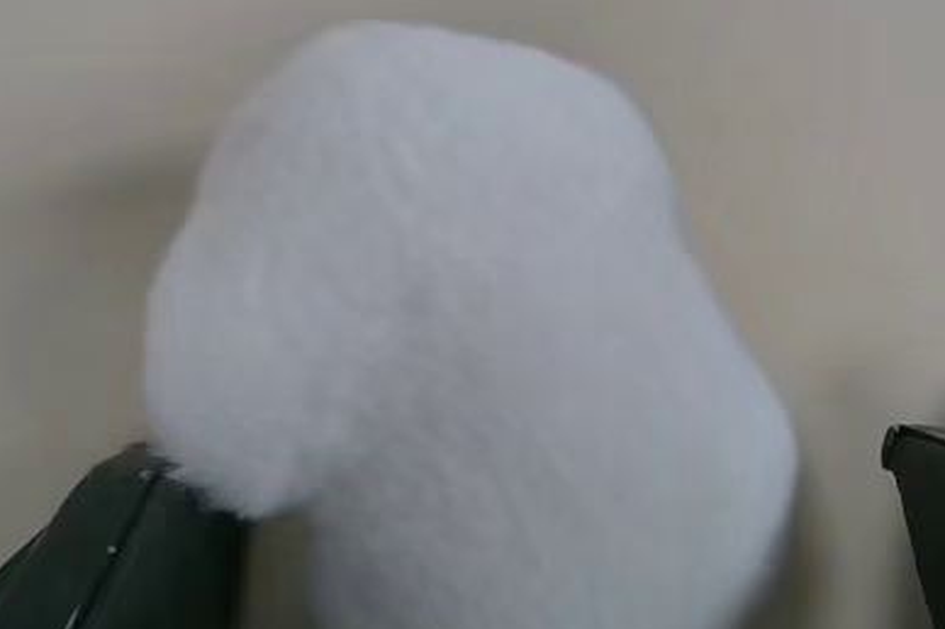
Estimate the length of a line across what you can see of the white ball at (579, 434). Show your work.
Real size ≈ 4.5 cm
Opposite edges: (308, 565), (747, 354)
Size in the image = √((747 − 308)² + (565 − 354)²) = 487 px
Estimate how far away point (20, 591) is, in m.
0.066
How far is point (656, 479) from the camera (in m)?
0.082
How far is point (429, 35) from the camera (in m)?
0.089
